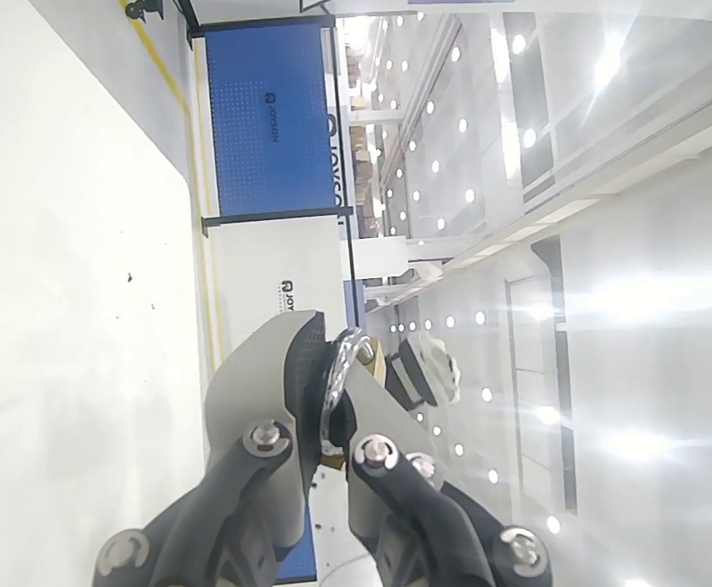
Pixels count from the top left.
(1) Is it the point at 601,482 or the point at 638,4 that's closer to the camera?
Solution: point at 638,4
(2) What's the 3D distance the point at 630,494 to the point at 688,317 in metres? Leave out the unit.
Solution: 1.64
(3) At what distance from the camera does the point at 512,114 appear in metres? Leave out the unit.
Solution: 5.08
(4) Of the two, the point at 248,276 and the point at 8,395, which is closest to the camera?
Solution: point at 8,395
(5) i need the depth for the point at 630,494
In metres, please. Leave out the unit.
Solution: 3.43
